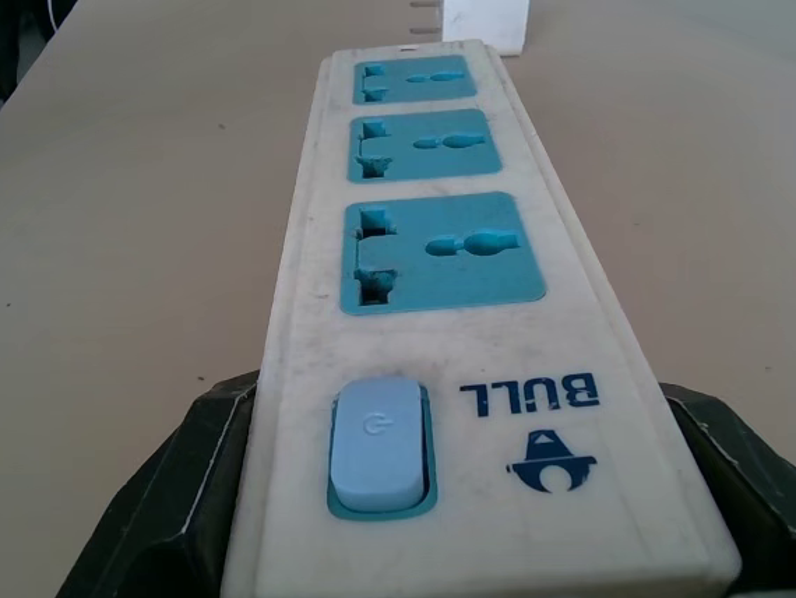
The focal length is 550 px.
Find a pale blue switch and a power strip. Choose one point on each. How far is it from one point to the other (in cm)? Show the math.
Pale blue switch: at (377, 418), depth ≈ 6.9 cm
Power strip: at (453, 352), depth ≈ 8.0 cm
Difference across the image ≈ 1.3 cm
Depth difference = 8.0 - 6.9 = 1.1 cm
Straight-line distance = √(difference across the image² + depth difference²) = √(1.3² + 1.1²) = 1.7 cm
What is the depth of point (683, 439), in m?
0.068
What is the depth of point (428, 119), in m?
0.135
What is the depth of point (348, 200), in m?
0.112
